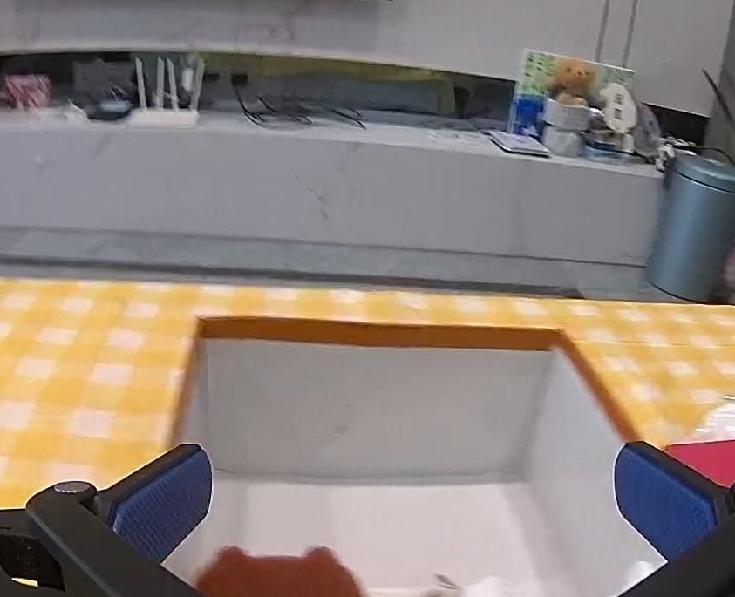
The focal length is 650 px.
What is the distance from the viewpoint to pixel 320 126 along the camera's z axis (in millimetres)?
1810

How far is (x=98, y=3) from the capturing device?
1713 millimetres

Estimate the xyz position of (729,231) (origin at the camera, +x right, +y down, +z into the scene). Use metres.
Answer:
(1.062, -0.199, 1.708)

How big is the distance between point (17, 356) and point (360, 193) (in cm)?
138.2

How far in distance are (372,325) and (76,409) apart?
23.6cm

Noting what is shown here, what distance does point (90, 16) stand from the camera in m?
1.73

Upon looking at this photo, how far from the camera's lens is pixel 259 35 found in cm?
181.6

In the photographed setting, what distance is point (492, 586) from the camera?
29.2 centimetres

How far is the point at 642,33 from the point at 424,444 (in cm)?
197.2

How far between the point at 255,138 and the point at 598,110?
1.06 m

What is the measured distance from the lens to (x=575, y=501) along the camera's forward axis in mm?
337

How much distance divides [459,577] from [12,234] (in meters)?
1.78

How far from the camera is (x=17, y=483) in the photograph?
0.36 m

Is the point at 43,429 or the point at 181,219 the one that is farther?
the point at 181,219

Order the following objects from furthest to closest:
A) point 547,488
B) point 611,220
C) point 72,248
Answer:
point 611,220, point 72,248, point 547,488

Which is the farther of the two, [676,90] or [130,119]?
[676,90]

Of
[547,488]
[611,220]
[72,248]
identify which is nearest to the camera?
[547,488]

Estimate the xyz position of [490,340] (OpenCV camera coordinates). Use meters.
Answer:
(0.071, 0.024, 0.374)

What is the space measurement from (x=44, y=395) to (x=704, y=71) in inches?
87.85

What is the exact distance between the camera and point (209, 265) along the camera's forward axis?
166.3 cm

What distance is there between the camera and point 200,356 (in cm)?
34.4

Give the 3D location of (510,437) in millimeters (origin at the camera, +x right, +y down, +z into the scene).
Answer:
(91, 89, 404)
